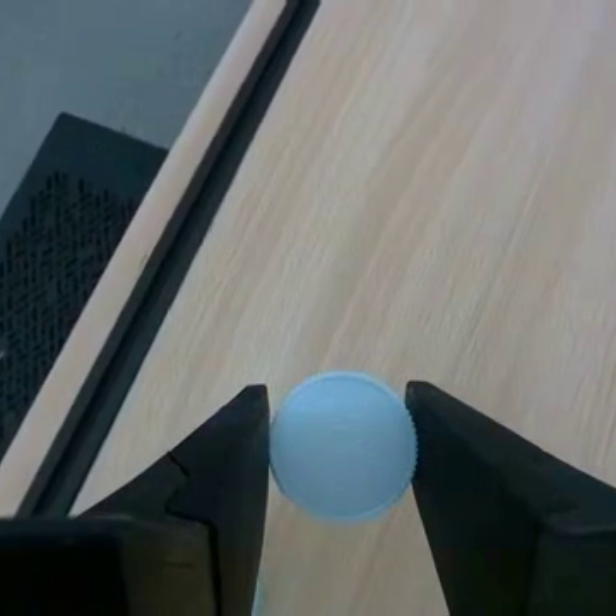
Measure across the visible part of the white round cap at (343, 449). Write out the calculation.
Physical span ≈ 2.9 cm
Edges: (343, 372), (343, 522)
Span in the image = 522 - 372 = 150 px
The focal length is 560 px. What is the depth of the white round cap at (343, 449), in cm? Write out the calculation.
Distance = focal length · physical span / span in the image = 560 · 2.9 / 150 = 10.8 cm
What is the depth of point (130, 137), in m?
0.600
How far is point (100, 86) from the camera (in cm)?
124.1
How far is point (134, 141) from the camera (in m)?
0.599
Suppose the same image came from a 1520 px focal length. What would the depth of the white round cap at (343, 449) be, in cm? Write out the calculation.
Distance = focal length · physical span / span in the image = 1520 · 2.9 / 150 = 29.4 cm
